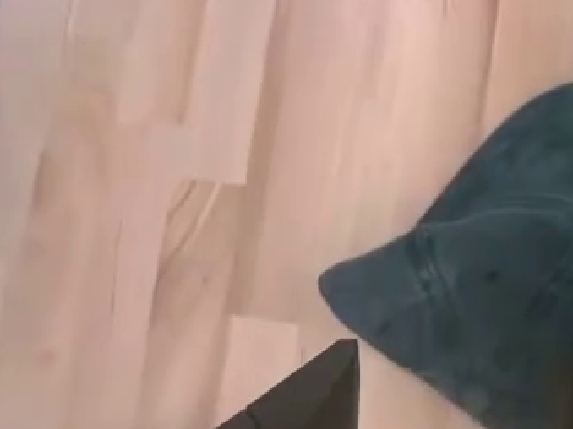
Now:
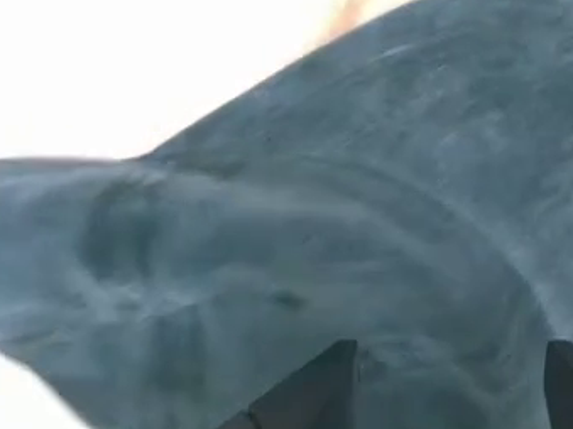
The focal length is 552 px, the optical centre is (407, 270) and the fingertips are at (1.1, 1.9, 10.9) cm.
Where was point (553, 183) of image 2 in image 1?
out of view
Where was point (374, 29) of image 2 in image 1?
[492, 140]
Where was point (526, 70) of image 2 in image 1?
[567, 127]
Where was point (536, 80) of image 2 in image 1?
out of view
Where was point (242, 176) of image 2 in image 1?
[457, 216]
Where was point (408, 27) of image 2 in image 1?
[505, 134]
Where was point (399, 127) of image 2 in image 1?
[517, 174]
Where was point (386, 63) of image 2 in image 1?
[502, 152]
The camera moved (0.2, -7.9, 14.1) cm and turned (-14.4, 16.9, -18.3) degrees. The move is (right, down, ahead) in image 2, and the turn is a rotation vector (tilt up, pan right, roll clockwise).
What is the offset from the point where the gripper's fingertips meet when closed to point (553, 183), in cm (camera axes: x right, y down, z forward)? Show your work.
Same point in image 1: out of view, so can't triangulate
Estimated depth ≈ 13.8 cm
Right of the camera = (x − centre x) × depth / focal length = (553 − 407) × 13.8 / 552 = 3.7 cm
Down from the camera = (y − centre y) × depth / focal length = (183 − 270) × 13.8 / 552 = -2.2 cm
Offset = (right, down, depth) − fingertips = (3.7, -2.2, 13.8) − (1.1, 1.9, 10.9) = (2.6, -4.1, 2.9) cm
Would closing now pinch that exact spot? no
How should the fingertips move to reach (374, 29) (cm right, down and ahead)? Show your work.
Same point in image 1: (492, 140)
Lens distortion: small
Corrected for the turn = (492, 140) rotated by (14.4, -16.9, 18.3) degrees = (393, -4)
Parallax in y = -4 − 29 = -33 px
Pixels from centre = -4 − 270 = -274 px
Depth = (focal length × move down − pixels from centre × move ahead) / parallax = (552 × (-7.9) − (-274) × 14.1) / (-33) = (-4360.8 − (-3863.4)) / (-33) = -497.4 / (-33) = 15.1 cm
Right of the camera = (x − centre x) × depth / focal length = (374 − 407) × 15.1 / 552 = -0.9 cm
Down from the camera = (y − centre y) × depth / focal length = (29 − 270) × 15.1 / 552 = -6.6 cm
Offset = (right, down, depth) − fingertips = (-0.9, -6.6, 15.1) − (1.1, 1.9, 10.9) = (-2.0, -8.5, 4.2) cm
Would closing now pinch that exact spot? no
